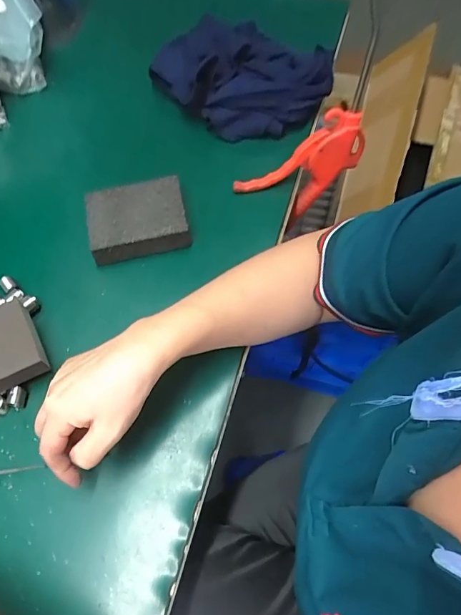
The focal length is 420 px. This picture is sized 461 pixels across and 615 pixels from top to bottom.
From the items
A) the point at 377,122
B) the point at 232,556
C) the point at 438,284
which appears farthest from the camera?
the point at 377,122

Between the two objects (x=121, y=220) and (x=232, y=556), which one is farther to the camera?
(x=121, y=220)

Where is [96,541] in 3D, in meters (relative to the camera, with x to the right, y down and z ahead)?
(-0.115, 0.201, 0.310)

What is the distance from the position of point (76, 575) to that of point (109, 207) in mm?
352

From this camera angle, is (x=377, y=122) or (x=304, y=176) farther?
(x=377, y=122)

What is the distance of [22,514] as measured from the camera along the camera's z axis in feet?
1.05

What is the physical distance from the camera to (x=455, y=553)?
0.18 m

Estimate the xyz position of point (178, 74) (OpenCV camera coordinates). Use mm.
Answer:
(-64, -242, 533)

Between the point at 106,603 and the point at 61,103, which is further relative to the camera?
the point at 61,103

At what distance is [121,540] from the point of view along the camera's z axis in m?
0.31

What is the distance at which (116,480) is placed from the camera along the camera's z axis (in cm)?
33.6

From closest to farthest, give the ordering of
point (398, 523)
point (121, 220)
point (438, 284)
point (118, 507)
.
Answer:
point (398, 523) → point (438, 284) → point (118, 507) → point (121, 220)

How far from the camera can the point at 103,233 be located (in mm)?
438

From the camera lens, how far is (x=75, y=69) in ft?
1.88

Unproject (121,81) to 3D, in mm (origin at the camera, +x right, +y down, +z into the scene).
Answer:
(-137, -253, 565)

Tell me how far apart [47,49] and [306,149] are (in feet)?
1.18

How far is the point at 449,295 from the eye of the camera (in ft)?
0.87

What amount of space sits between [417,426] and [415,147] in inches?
21.75

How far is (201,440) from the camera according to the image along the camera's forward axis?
14.06 inches

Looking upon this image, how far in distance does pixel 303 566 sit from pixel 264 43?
21.38 inches

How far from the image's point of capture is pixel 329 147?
463 mm

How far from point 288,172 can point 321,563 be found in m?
0.37

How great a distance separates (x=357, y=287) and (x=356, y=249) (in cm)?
2.8
